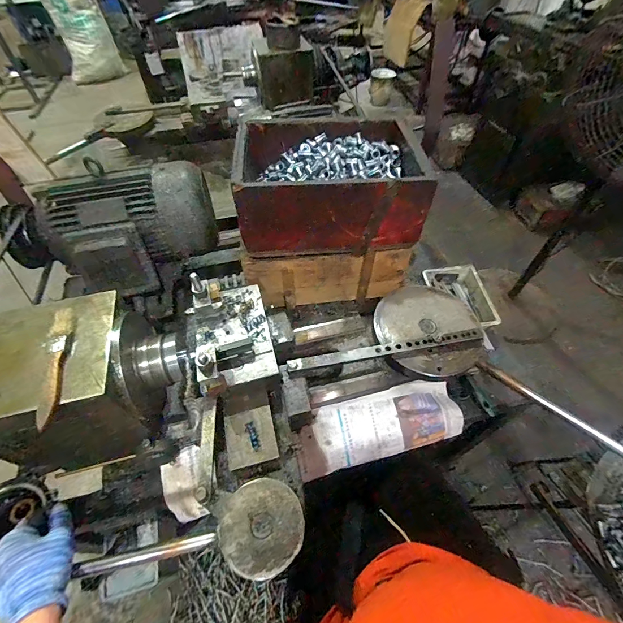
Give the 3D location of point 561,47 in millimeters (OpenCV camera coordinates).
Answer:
(1249, -1323, 1674)

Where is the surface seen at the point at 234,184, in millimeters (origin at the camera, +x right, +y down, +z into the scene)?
(-127, -209, 550)

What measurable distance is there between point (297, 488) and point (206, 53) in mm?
2821

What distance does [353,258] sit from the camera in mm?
688

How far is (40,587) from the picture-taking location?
1.169ft

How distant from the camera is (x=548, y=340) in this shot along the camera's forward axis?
1.58 meters

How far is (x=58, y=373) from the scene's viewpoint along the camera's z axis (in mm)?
375

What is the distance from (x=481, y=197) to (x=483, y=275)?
3.417 feet

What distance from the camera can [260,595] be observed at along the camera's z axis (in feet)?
3.11

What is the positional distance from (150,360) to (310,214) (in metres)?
0.35

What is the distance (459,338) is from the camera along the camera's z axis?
22.38 inches

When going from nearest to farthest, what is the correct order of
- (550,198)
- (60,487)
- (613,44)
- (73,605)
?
(60,487)
(73,605)
(613,44)
(550,198)

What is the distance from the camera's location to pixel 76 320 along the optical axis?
41.8cm

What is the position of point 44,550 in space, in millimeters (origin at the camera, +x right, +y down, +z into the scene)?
(-299, 269, 375)

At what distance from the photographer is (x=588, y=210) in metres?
1.98

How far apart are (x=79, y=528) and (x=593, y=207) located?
263.4 centimetres

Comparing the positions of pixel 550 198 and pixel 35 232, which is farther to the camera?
pixel 550 198

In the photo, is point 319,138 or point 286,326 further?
point 319,138

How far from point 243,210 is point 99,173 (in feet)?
0.94

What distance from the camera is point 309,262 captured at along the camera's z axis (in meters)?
0.69

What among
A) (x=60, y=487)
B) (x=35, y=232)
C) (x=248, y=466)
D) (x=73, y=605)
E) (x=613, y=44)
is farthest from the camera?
(x=613, y=44)

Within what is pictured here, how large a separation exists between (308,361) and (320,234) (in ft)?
0.79
